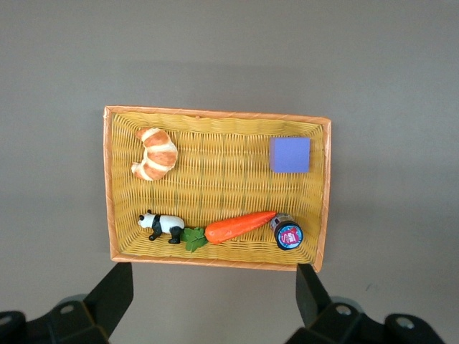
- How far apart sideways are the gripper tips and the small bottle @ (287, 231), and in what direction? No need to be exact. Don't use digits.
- right: eleven centimetres
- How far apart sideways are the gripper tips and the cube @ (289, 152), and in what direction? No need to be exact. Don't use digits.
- right: eleven centimetres
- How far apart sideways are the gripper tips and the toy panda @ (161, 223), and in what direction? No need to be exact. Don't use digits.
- left: twelve centimetres
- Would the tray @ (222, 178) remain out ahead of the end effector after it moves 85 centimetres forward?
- nope
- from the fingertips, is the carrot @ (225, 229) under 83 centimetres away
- yep
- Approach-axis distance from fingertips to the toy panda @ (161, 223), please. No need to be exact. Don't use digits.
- thirty-six centimetres
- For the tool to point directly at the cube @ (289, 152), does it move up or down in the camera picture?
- up
